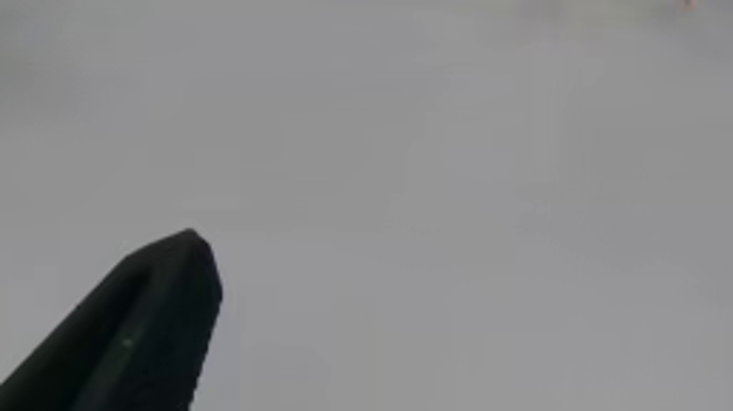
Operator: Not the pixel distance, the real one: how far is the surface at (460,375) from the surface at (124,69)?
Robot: roughly 22.7 centimetres
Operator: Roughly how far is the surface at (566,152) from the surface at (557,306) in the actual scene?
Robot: roughly 9.5 centimetres
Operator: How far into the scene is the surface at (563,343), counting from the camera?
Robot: roughly 29.8 centimetres
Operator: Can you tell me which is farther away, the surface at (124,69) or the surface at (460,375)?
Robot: the surface at (124,69)
